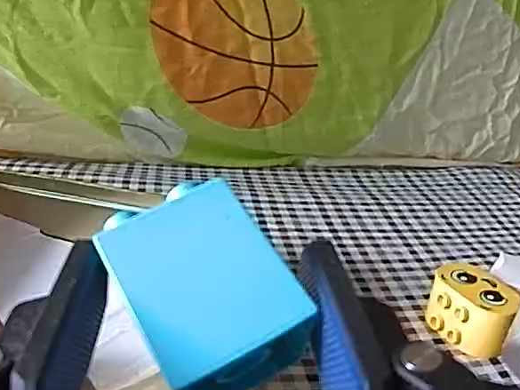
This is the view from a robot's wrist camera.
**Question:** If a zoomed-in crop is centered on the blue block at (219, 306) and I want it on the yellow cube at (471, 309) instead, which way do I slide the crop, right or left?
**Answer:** Right.

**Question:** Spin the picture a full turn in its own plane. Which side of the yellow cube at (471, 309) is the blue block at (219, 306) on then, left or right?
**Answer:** Left.

